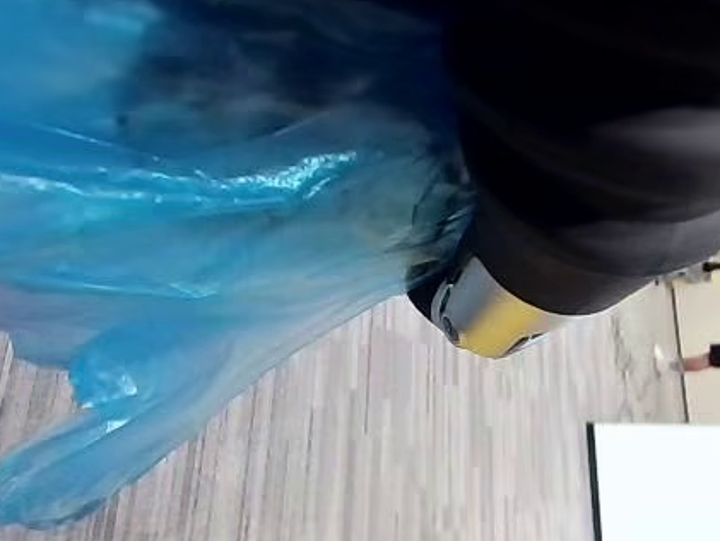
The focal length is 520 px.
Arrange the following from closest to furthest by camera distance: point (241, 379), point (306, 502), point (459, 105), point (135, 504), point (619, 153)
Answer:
point (619, 153)
point (459, 105)
point (241, 379)
point (135, 504)
point (306, 502)

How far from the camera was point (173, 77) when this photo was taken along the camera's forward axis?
0.082 m

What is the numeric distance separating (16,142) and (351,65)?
0.050 meters

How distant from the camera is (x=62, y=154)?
83 mm

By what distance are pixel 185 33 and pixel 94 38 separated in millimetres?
13

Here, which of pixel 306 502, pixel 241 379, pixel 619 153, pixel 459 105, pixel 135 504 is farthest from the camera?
pixel 306 502

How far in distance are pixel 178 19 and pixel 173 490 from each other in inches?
33.94

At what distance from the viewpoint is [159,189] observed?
0.285 feet

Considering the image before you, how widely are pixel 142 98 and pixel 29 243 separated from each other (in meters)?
0.028

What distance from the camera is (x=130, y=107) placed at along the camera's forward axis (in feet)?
0.271

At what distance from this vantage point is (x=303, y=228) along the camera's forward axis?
101 mm

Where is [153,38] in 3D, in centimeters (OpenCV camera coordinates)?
(-3.0, -3.4, 8.0)

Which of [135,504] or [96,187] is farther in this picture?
[135,504]

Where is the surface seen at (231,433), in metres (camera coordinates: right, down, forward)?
(-0.209, 0.270, 0.889)

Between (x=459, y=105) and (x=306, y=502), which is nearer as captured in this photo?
(x=459, y=105)

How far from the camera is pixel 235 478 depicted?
88.6cm

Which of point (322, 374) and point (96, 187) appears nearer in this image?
point (96, 187)

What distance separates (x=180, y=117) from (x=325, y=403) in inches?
37.64

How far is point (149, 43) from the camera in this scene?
0.263 feet

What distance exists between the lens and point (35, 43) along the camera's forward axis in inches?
3.17

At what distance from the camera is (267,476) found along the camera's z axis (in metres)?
0.921

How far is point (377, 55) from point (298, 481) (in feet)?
3.178

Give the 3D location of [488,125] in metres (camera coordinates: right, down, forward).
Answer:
(0.022, -0.024, 0.085)
